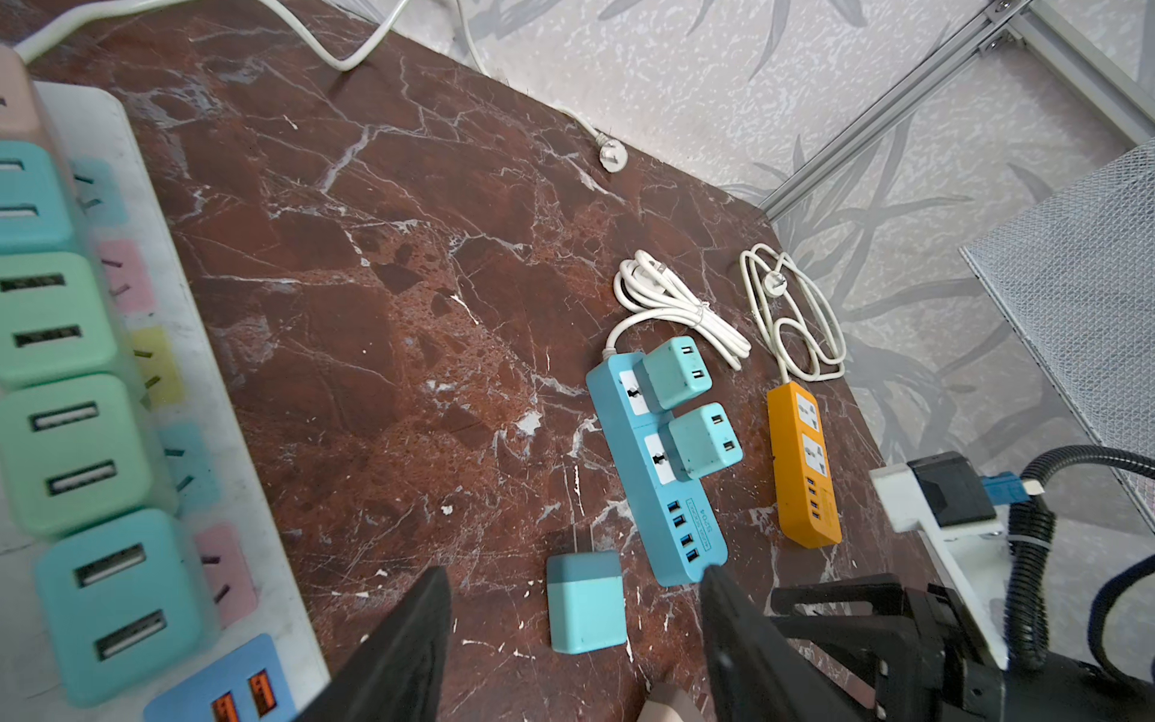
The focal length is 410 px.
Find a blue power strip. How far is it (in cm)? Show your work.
Location: (668, 452)
Endpoints: (621, 480), (736, 440)
Apparent size = √((736 - 621)² + (480 - 440)²) = 122 px
True size ≈ 8.7 cm
Depth = focal length · true size / apparent size = 410 · 8.7 / 122 = 29.2 cm
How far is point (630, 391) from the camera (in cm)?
31.3
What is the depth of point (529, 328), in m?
0.32
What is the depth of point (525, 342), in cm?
31.6
